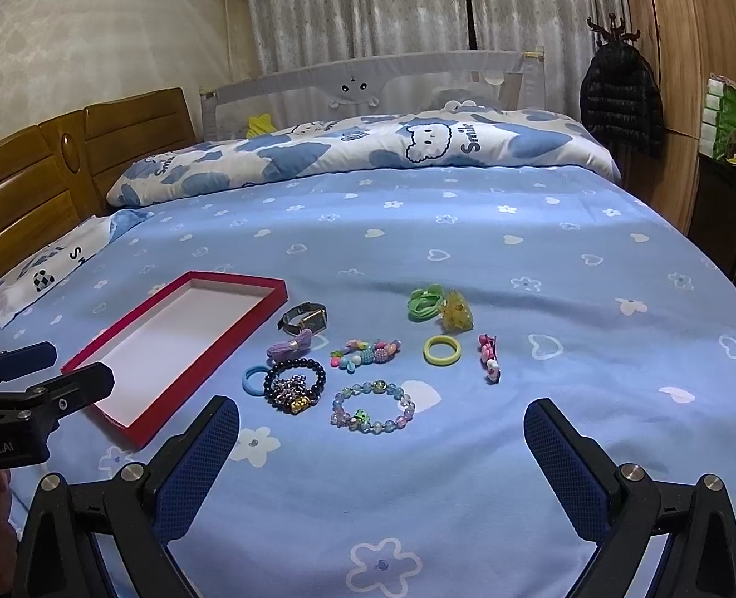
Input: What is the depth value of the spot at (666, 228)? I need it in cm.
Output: Approximately 49.0 cm.
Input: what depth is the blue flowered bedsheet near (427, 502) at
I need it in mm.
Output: About 191 mm.
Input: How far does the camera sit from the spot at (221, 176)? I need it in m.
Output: Roughly 1.129 m from the viewpoint.
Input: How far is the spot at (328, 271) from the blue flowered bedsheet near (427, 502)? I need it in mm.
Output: About 379 mm apart.
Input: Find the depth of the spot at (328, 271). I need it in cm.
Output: 51.5 cm, roughly.
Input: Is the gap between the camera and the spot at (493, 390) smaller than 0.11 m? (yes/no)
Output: no
